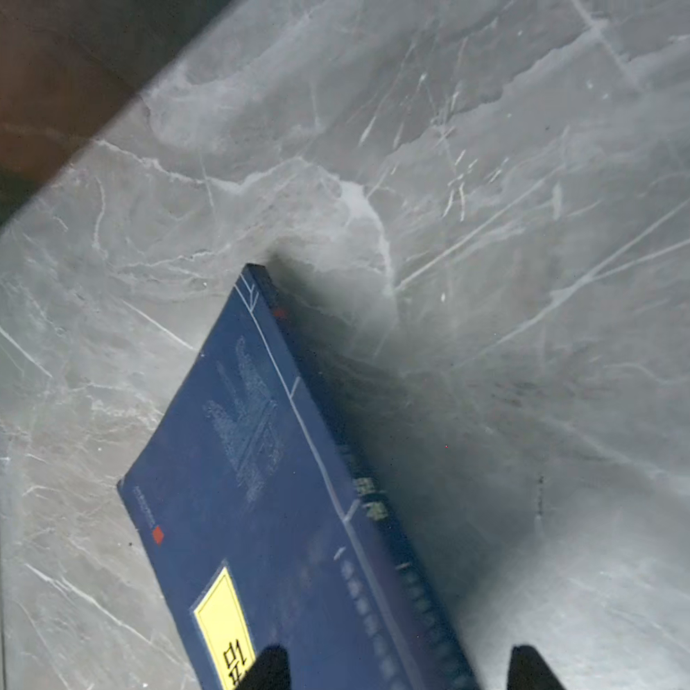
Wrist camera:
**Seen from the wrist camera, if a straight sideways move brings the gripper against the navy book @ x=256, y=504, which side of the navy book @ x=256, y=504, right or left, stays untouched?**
Left

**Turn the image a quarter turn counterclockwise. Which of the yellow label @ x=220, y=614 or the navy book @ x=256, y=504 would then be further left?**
The navy book

